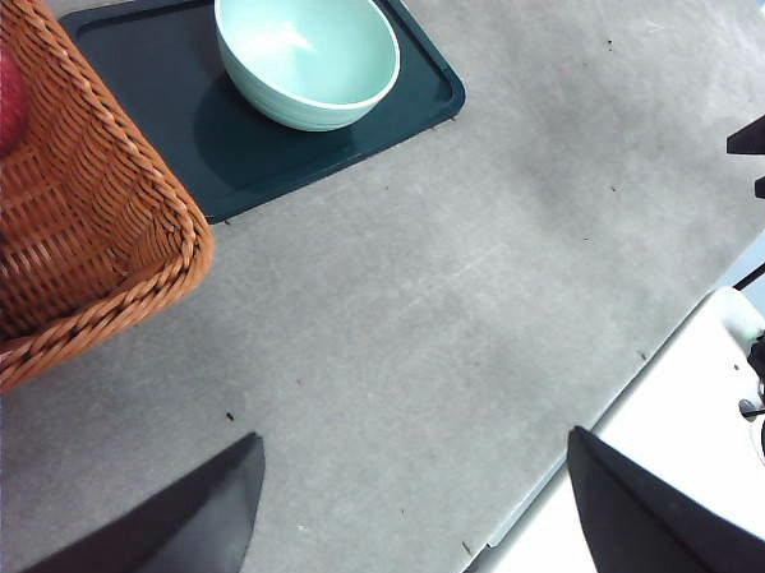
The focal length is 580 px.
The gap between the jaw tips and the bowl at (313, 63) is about 15 inches.
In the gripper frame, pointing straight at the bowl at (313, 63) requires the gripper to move up.
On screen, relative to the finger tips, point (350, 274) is higher.
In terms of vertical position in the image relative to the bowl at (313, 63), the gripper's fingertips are further down.
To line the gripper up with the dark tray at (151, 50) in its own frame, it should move 7 inches left and 4 inches up.
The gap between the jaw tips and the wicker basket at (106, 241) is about 11 inches.
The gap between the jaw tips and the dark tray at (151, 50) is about 15 inches.
